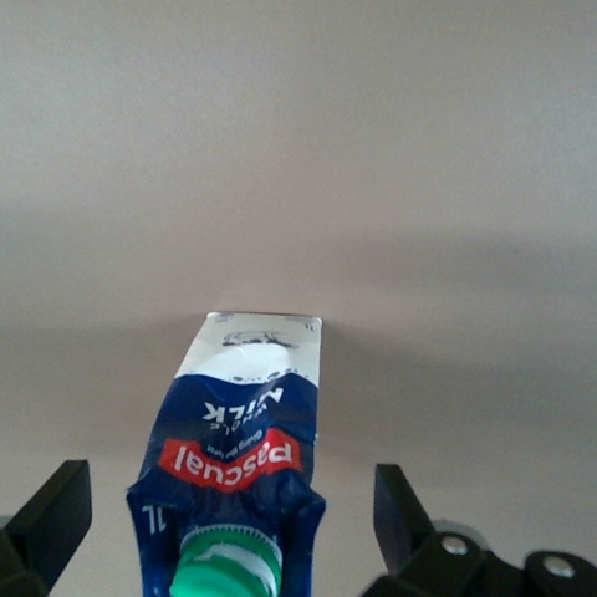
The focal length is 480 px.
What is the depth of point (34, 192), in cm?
30.8
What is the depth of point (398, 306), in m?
0.312
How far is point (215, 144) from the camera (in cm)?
29.2
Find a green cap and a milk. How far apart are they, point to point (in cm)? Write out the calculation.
Green cap: pixel (226, 572), depth ≈ 13.4 cm
Milk: pixel (235, 485), depth ≈ 15.7 cm
Gap in the image plane ≈ 1.6 cm
Depth gap = 15.7 - 13.4 = 2.3 cm
Distance = √(gap in the image plane² + depth gap²) = √(1.6² + 2.3²) = 2.8 cm
